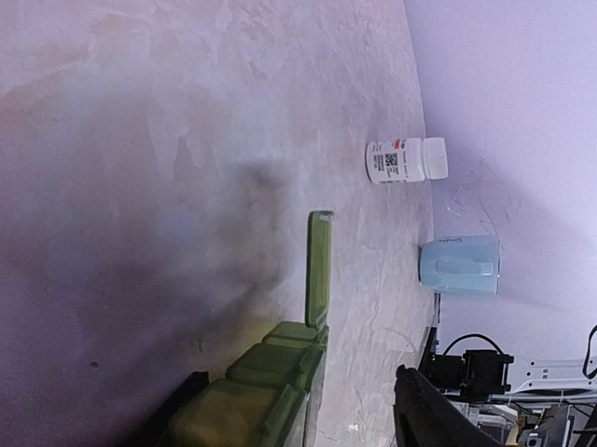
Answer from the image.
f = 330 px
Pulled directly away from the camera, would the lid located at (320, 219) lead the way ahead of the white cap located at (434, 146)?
no
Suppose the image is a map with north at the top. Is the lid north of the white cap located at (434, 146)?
no
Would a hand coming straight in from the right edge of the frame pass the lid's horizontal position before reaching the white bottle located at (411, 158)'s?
no
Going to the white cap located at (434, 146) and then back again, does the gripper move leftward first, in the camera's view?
no
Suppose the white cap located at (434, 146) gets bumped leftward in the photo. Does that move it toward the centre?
yes
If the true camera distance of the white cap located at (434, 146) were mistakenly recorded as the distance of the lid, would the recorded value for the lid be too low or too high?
too high
